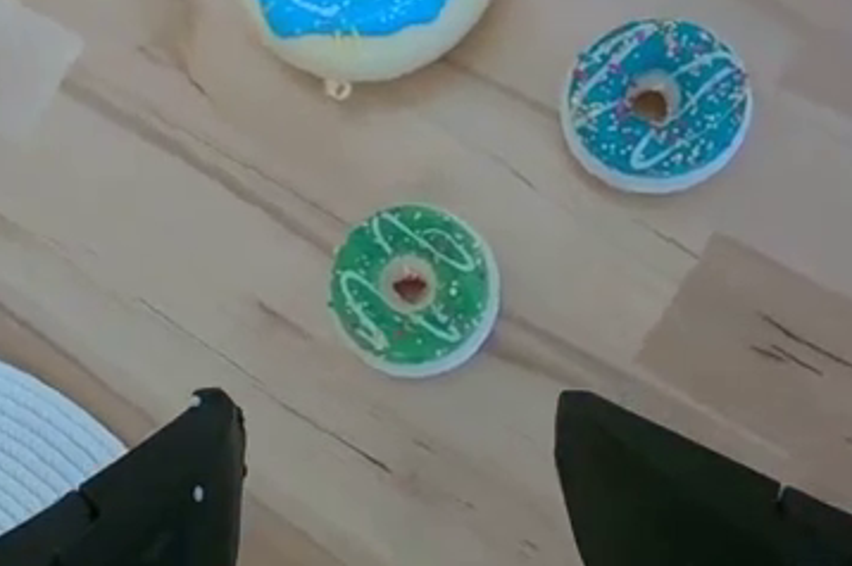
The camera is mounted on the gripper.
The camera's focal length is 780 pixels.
Tapping the tiny blue donut @ (655,112) on its right side as the camera sees it: will that move the tiny blue donut @ (655,112) away from the tiny green donut @ (412,269)? Answer: no
Should I tell a person facing the camera to turn to their left from the tiny blue donut @ (655,112) to find the tiny green donut @ (412,269)? Answer: no
If you convert top-origin pixel y to y-up coordinates using y' = height - y, which has the smaller y', the tiny blue donut @ (655,112) or the tiny green donut @ (412,269)? Answer: the tiny green donut
If a printer prints this photo starting from its bottom edge, which of the tiny blue donut @ (655,112) or the tiny green donut @ (412,269) gets printed first? Answer: the tiny green donut
